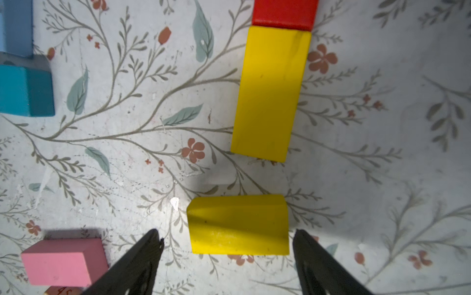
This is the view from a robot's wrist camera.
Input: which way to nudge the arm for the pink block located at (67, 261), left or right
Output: left
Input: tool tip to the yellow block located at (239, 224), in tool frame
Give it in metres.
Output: 0.006 right; 0.004 up; 0.005 forward
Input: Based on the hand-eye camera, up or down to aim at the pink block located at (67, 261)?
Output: down
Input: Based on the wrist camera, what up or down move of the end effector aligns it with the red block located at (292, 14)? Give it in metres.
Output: 0.104 up
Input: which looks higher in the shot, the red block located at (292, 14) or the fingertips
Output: The red block located at (292, 14).
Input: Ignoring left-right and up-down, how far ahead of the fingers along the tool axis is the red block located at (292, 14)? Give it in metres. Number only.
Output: 0.032
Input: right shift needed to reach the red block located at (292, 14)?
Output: Yes.
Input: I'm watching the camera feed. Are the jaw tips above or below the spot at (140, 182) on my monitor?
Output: Below.
